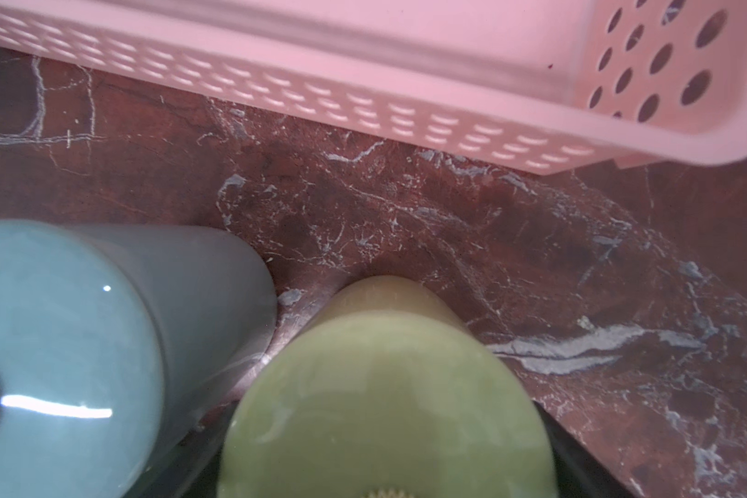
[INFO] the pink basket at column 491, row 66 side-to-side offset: 0.053 metres right
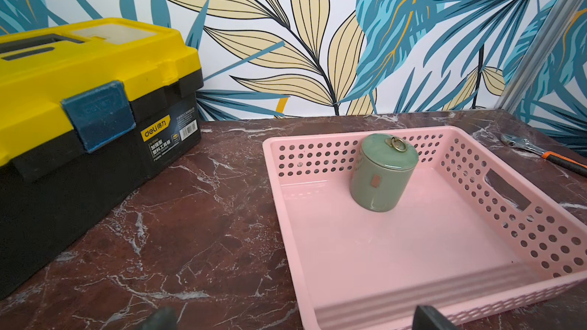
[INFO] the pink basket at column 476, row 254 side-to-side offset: 0.250 metres right
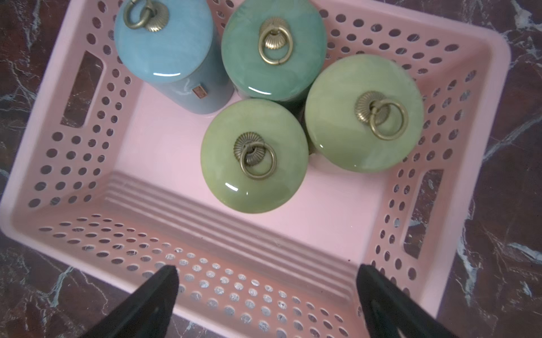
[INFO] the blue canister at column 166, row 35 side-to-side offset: 0.075 metres left
